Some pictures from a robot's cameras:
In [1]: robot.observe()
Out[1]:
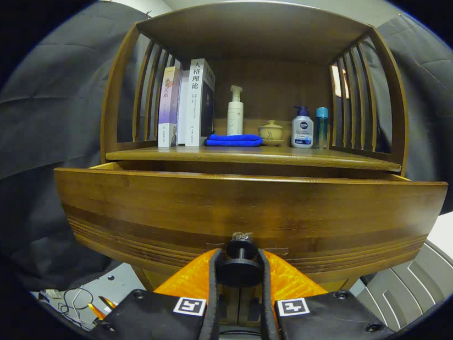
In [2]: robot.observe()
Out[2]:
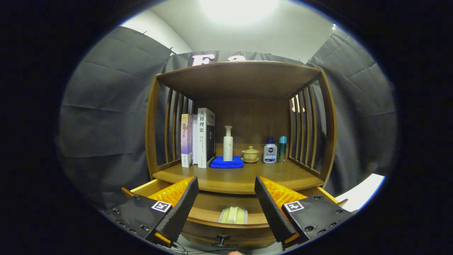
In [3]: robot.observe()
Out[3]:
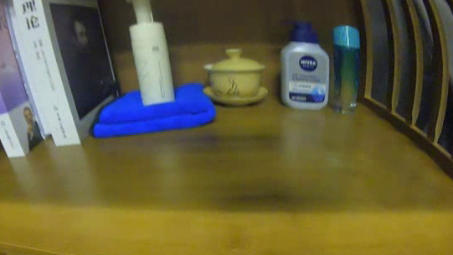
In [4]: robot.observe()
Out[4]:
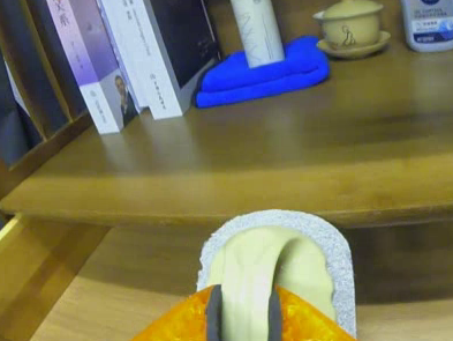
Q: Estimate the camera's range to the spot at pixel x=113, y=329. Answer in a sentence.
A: The camera is 291 mm from the spot at pixel x=113, y=329.
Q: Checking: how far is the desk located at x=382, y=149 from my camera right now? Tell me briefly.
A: 222 mm.
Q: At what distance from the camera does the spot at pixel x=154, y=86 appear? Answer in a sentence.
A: It's roughly 361 mm from the lens.
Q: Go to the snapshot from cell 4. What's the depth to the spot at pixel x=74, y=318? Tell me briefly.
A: About 311 mm from the camera.
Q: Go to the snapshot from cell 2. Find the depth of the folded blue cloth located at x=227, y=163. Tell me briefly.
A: About 445 mm from the camera.
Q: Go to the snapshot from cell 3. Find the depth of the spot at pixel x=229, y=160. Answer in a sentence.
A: Its depth is about 226 mm.
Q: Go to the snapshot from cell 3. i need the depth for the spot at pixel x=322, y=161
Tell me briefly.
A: 226 mm.
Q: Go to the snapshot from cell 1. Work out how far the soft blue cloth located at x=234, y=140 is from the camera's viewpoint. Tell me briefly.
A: About 425 mm.
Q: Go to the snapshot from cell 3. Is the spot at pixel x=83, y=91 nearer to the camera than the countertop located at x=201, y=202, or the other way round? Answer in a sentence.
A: That would be the countertop located at x=201, y=202.
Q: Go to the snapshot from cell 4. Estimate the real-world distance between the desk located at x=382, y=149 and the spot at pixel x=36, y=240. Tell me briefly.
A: Close to 312 mm.
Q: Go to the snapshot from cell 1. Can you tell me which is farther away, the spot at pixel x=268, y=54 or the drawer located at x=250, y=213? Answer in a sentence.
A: The spot at pixel x=268, y=54 is the more distant one.
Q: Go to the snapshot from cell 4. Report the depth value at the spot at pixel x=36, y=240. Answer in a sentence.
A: The camera is 324 mm from the spot at pixel x=36, y=240.
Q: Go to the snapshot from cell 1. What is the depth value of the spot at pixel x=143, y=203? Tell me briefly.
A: Somewhere near 153 mm.
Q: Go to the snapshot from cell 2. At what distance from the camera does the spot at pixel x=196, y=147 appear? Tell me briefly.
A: Estimated at 458 mm.
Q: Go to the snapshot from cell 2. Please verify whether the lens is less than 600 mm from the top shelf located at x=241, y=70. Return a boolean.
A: true
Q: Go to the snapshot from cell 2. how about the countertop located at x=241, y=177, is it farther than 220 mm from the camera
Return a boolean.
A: true
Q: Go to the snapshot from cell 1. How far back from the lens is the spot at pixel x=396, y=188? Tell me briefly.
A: Roughly 119 mm.
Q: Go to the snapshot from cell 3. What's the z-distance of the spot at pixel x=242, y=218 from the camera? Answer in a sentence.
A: It's about 154 mm away.
